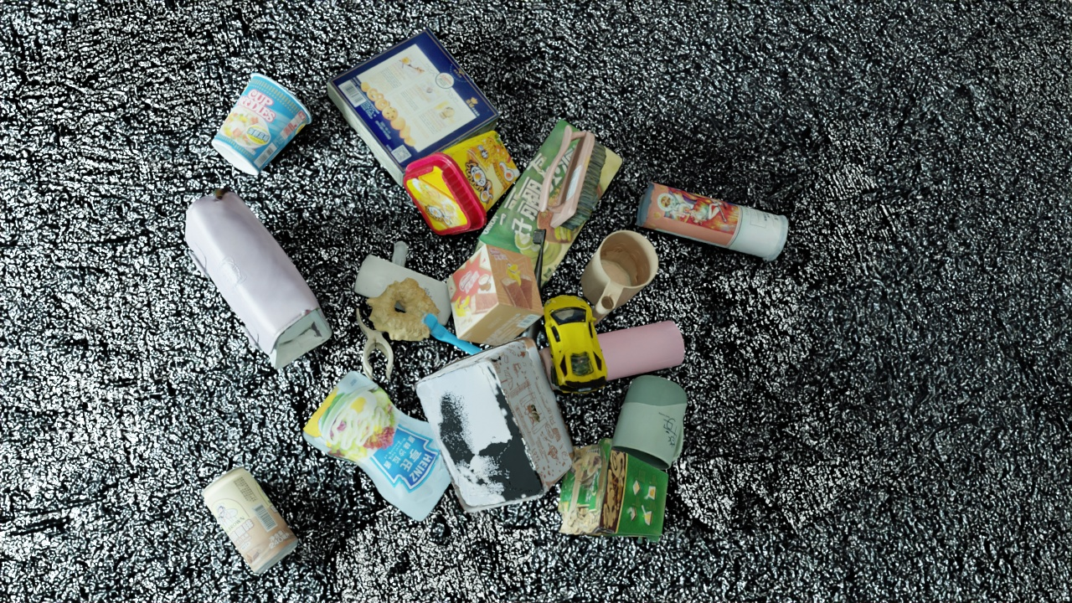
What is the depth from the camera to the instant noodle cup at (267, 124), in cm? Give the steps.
Opposite edges: (288, 90), (229, 162)
Physical size across the line of sight ≈ 12.7 cm
Size in the image = √((288 - 229)² + (162 - 90)²) = 93 px
Focal length ≈ 770 px
Depth = focal length · physical size / size in the image = 770 · 12.7 / 93 = 105.2 cm
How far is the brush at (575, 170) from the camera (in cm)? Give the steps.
Opposite edges: (569, 124), (549, 230)
Physical size across the line of sight ≈ 14.9 cm
Size in the image = √((569 - 549)² + (230 - 124)²) = 108 px
Depth = focal length · physical size / size in the image = 770 · 14.9 / 108 = 106.2 cm
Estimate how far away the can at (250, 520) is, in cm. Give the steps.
Opposite edges: (219, 477), (278, 561)
Physical size across the line of sight ≈ 12.1 cm
Size in the image = √((278 - 219)² + (561 - 477)²) = 103 px
Depth = focal length · physical size / size in the image = 770 · 12.1 / 103 = 90.5 cm
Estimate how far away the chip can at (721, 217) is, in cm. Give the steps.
Opposite edges: (640, 203), (786, 241)
Physical size across the line of sight ≈ 22.7 cm
Size in the image = √((786 - 640)² + (241 - 203)²) = 151 px
Depth = focal length · physical size / size in the image = 770 · 22.7 / 151 = 115.8 cm
